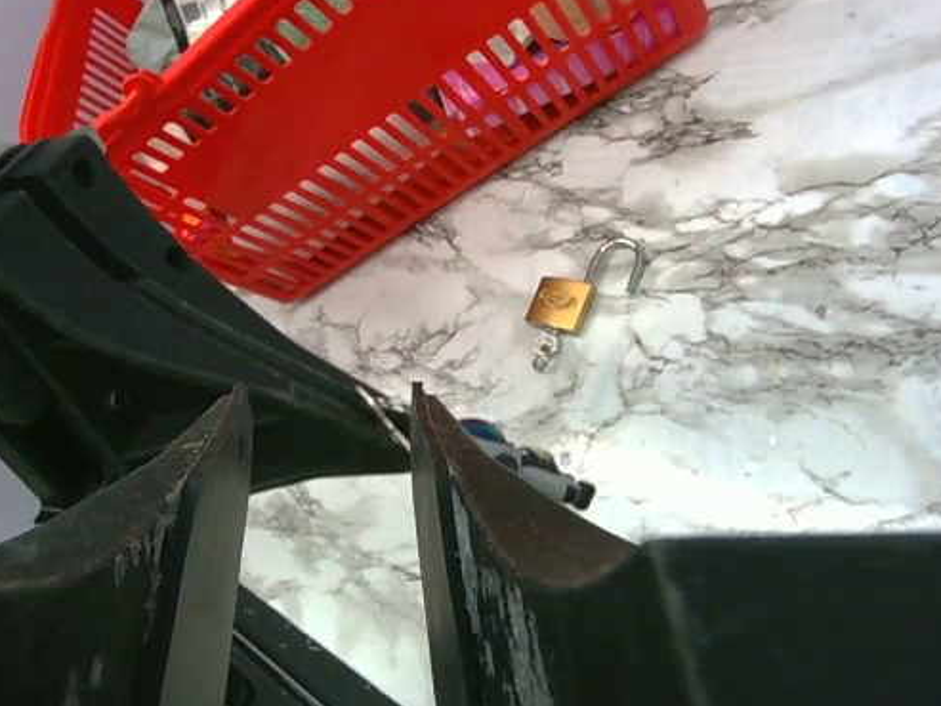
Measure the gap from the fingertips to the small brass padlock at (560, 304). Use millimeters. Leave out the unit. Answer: 330
